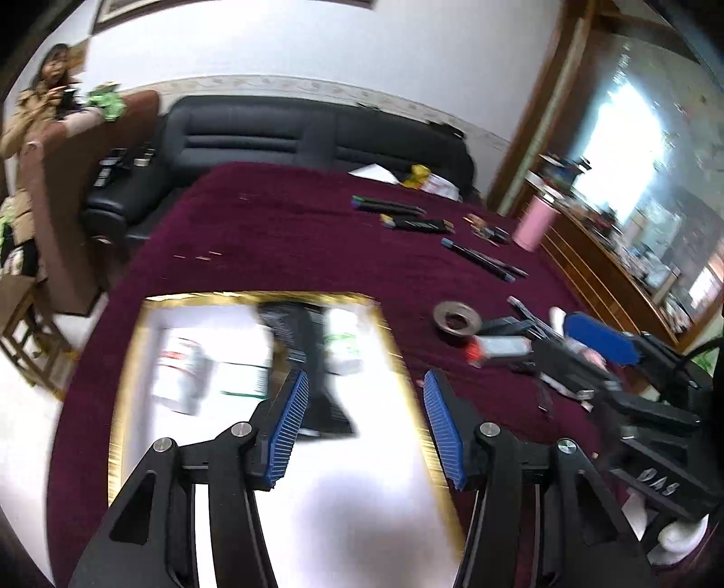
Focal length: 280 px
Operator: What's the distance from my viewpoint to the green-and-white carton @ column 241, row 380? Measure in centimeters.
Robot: 18.8 centimeters.
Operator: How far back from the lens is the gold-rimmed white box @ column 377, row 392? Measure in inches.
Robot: 9.8 inches.
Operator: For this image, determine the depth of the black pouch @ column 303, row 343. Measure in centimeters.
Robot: 22.3 centimeters.
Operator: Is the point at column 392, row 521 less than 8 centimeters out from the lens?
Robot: No.
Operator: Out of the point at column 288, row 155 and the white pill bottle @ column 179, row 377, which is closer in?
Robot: The white pill bottle @ column 179, row 377.
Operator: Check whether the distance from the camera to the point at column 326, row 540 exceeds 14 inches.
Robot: No.
